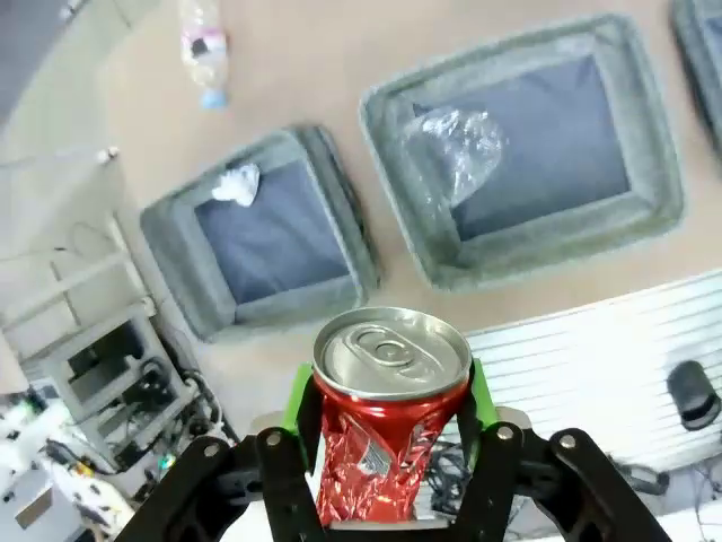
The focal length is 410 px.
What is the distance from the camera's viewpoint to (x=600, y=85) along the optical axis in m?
0.343

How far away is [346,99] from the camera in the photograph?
0.443 m

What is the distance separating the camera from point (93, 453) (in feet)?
4.566

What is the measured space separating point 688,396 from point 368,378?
2.162 ft

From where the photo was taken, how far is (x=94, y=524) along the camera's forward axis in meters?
1.840

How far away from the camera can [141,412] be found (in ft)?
5.835

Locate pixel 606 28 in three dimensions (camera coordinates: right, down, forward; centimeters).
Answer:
(23.2, -23.8, 29.1)

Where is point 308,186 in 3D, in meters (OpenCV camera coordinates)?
(-0.069, -0.112, 0.493)

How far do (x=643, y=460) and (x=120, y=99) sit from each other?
1169 mm

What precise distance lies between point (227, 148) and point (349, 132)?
17.8 cm

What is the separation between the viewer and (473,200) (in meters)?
0.437

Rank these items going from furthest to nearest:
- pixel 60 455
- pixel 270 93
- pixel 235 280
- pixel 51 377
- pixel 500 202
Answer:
pixel 60 455, pixel 51 377, pixel 235 280, pixel 270 93, pixel 500 202

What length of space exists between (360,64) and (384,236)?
0.675 feet

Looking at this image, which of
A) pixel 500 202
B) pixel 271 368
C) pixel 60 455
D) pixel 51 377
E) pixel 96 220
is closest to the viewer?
pixel 500 202

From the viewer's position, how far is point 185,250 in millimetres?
575

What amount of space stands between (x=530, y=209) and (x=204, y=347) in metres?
0.468

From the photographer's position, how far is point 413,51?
399 millimetres

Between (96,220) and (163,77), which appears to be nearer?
(163,77)

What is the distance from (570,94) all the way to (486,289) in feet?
0.803

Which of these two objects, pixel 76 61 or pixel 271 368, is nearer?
pixel 271 368

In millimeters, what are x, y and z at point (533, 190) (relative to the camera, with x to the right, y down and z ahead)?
(183, -95, 413)

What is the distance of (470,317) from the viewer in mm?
495

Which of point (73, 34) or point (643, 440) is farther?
point (73, 34)
